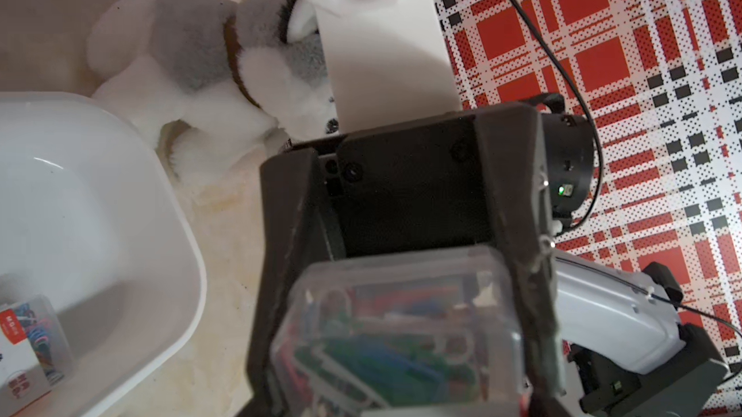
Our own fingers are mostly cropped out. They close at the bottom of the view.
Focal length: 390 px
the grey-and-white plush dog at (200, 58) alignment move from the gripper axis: Left by 15 cm, up by 4 cm
